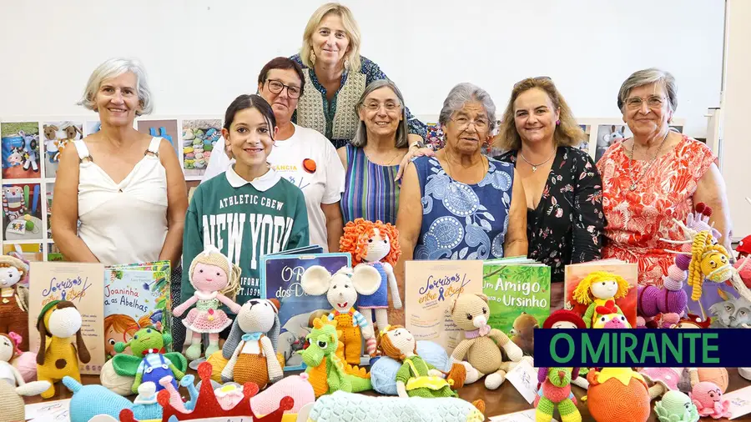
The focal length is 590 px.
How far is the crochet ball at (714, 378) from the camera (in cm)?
160.7
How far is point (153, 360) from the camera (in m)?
1.608
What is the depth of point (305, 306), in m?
1.766
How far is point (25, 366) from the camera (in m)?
1.700
